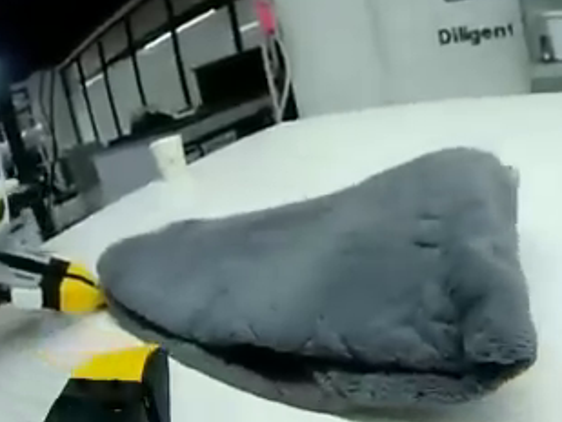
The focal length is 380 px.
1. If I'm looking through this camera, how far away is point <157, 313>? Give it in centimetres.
Approximately 26.5 cm
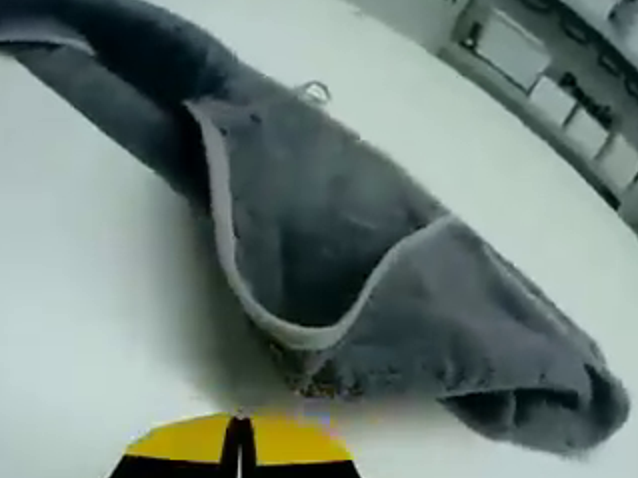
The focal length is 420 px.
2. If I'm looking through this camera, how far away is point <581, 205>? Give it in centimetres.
Approximately 67.6 cm
